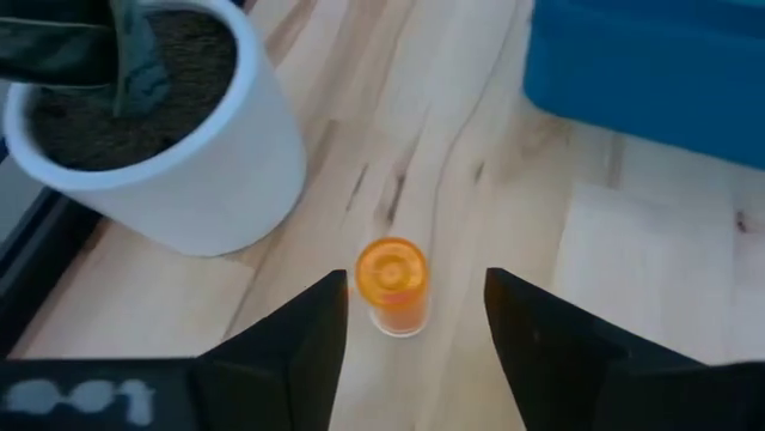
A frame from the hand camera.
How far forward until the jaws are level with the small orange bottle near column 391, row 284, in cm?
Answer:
0.9cm
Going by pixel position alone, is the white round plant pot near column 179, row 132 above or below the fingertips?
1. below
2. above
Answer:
2
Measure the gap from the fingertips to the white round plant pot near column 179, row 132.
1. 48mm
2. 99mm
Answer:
2
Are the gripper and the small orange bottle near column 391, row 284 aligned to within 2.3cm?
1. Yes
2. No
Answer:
1
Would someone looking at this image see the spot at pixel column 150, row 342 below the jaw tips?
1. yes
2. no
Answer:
1
